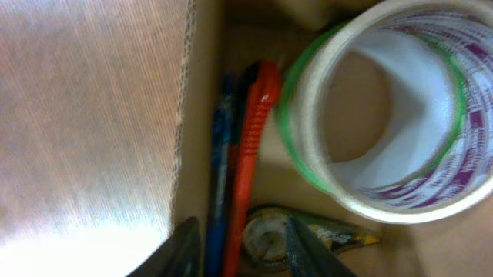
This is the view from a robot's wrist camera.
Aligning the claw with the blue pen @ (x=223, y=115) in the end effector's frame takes 1.2cm to the left and 2.3cm up.
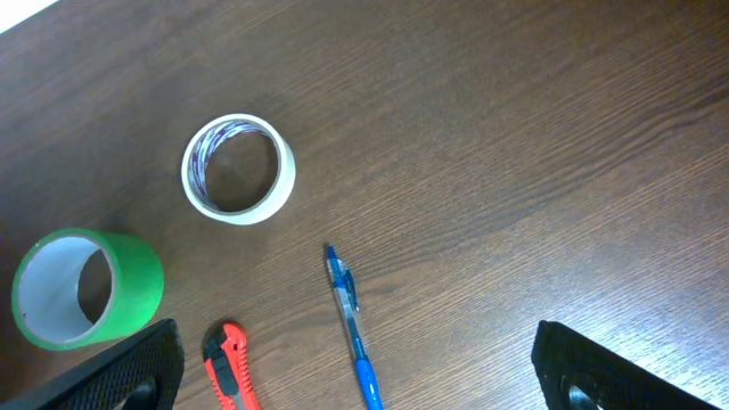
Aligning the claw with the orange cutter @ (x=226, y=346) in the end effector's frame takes 10.7cm to the left and 15.1cm down.
